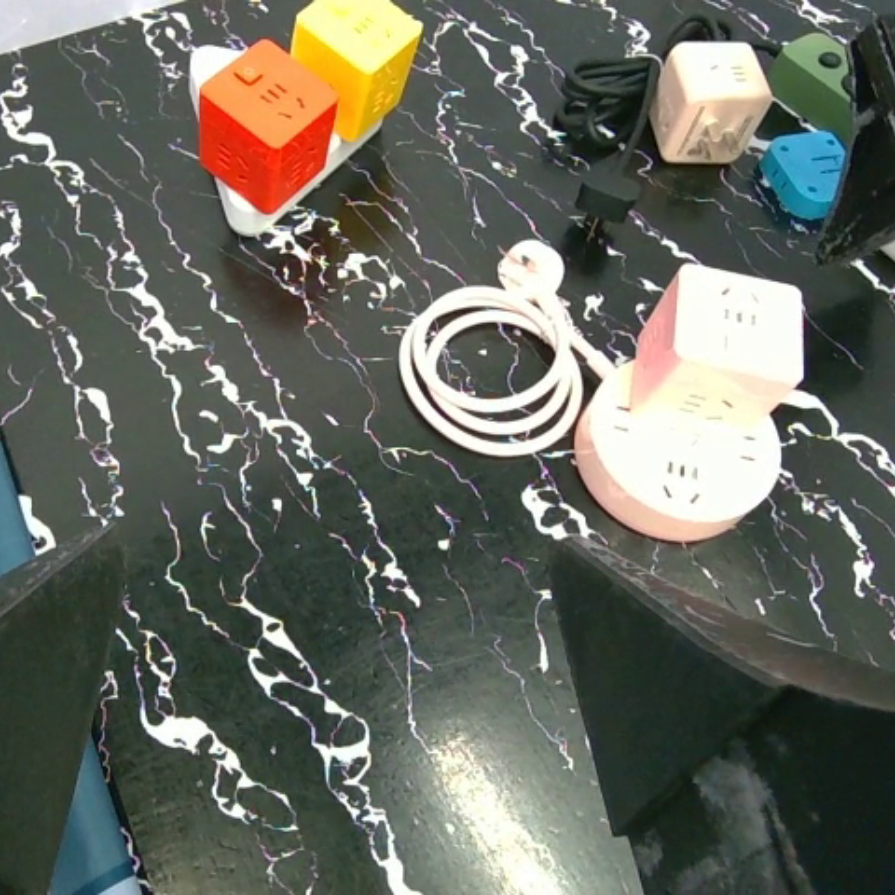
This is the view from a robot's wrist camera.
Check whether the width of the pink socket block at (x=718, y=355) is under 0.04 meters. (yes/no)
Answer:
No.
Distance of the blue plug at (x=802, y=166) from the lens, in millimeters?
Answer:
Around 493 millimeters.
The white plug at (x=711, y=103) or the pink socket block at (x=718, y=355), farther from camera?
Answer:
The white plug.
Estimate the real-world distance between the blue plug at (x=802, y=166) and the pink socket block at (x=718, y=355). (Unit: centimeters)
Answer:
Around 26.2 centimeters.
